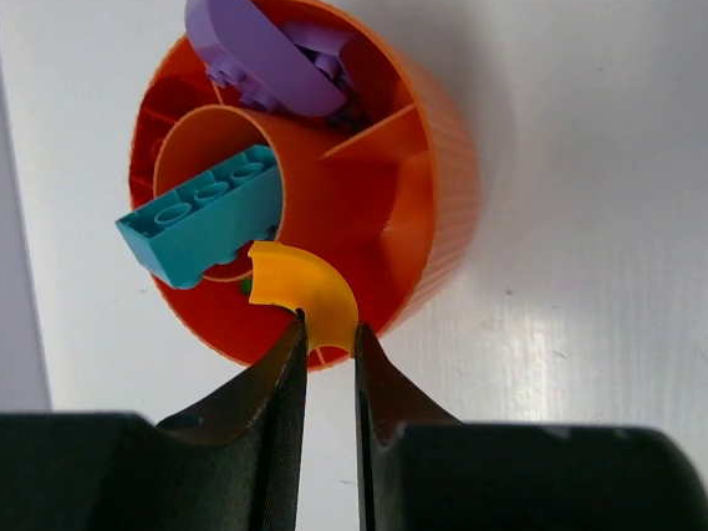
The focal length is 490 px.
1. Is the point at (469, 284) more in the foreground than the point at (645, 90)?
no
2. Which object, the point at (468, 128) or the point at (275, 493), has more distance to the camera?
point at (468, 128)
3. Depth of the point at (459, 118) from the viewer? (in metres) A rough figure will do.
0.23
4. Estimate the distance that separates the point at (275, 493) and the point at (405, 19). (in metres) A rough figure will do.
0.24
5. Determine whether the point at (405, 19) is located at a distance greater than 0.2 m from the camera.
yes
6. Would you say the point at (628, 210) lies more than 0.5 m from where the camera is?
no
